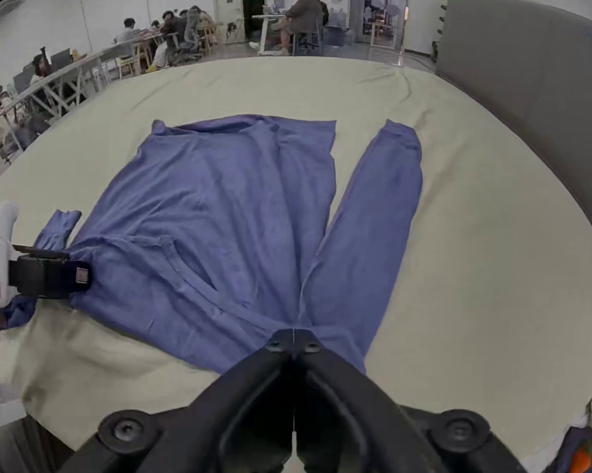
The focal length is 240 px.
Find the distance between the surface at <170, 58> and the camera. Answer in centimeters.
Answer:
329.0 centimetres
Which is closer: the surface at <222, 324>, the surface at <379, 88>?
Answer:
the surface at <222, 324>
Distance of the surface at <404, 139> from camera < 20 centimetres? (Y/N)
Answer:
N
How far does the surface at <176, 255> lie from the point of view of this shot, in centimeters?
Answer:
24.4 centimetres
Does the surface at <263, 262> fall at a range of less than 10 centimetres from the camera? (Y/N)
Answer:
N
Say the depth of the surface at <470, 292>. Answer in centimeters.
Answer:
22.5 centimetres
